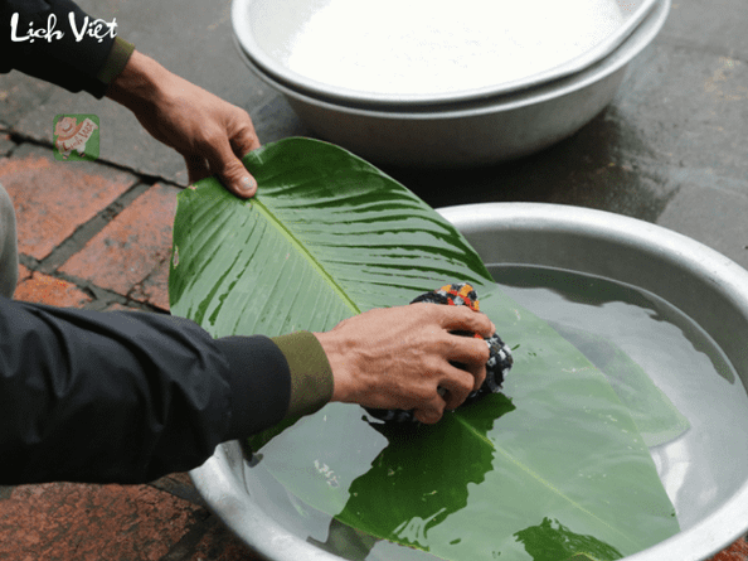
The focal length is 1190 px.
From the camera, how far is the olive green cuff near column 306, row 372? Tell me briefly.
Estimated at 1.02 meters.

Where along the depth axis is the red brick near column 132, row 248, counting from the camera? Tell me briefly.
Close to 1.68 meters.

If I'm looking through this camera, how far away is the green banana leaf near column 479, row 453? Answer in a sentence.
It's roughly 1.16 meters from the lens.

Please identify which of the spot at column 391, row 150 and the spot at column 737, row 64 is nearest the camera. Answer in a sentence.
The spot at column 391, row 150 is closer.

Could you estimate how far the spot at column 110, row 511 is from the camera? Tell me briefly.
Close to 1.32 meters.

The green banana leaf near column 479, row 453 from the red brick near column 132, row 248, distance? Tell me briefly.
Close to 0.74 meters.

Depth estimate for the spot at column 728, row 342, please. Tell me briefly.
Roughly 1.24 meters from the viewpoint.

